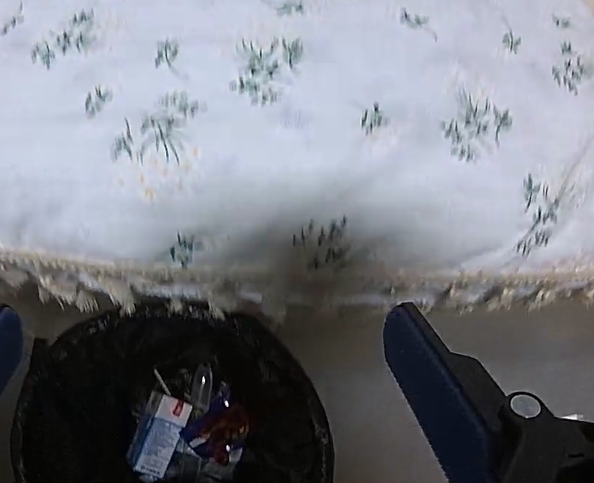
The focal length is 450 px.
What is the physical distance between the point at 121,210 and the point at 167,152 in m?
0.034

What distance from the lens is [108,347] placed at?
379 millimetres

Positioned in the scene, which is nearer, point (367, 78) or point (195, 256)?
point (195, 256)

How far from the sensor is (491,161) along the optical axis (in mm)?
206

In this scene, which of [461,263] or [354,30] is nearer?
[461,263]

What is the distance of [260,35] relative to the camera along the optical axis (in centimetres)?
22.3

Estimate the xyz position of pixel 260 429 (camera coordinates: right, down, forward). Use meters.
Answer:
(-0.036, 0.229, 0.513)

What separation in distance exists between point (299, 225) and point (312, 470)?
285 millimetres

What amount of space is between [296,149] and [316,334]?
790 millimetres

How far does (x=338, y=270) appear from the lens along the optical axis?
192mm

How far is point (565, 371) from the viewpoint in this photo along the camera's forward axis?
98.9cm

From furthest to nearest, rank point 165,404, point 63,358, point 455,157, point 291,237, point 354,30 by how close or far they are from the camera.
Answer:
point 165,404, point 63,358, point 354,30, point 455,157, point 291,237

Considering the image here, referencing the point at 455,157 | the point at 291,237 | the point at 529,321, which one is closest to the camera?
the point at 291,237

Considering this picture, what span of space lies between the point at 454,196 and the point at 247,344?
24.0cm

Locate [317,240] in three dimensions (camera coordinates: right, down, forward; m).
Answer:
(0.008, 0.000, 0.185)

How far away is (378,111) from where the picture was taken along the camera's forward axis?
21.0cm

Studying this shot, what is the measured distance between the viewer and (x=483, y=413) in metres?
0.075

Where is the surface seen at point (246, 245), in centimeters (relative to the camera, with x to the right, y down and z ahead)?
(-2.1, 0.1, 18.4)

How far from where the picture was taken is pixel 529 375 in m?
0.978

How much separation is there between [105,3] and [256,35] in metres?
0.100

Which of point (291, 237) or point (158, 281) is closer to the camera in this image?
point (291, 237)

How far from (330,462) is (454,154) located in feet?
0.900

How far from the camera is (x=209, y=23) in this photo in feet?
0.738
